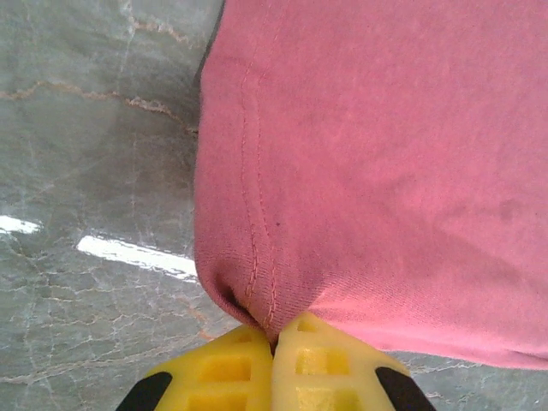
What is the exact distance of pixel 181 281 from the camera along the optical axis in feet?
0.497

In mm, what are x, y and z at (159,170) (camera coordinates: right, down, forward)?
(-44, -14, 134)

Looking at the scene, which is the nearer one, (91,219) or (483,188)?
(91,219)

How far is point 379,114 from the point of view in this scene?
156mm

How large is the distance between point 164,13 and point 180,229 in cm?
8.2

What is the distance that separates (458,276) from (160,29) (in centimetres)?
18.9

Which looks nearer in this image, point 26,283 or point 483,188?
point 26,283

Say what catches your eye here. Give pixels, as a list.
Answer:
- double-stitched hem [253, 188]

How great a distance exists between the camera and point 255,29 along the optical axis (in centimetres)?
12.9

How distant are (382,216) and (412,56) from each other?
75mm

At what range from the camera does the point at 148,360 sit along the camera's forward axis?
0.159m

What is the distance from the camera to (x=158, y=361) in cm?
16.1

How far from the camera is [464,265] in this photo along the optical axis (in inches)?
7.44

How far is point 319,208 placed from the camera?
14.9 centimetres

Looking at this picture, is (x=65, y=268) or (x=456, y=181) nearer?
(x=65, y=268)

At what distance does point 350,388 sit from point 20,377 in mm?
151

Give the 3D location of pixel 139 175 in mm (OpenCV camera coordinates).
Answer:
(-51, -12, 132)

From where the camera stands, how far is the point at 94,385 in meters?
0.155
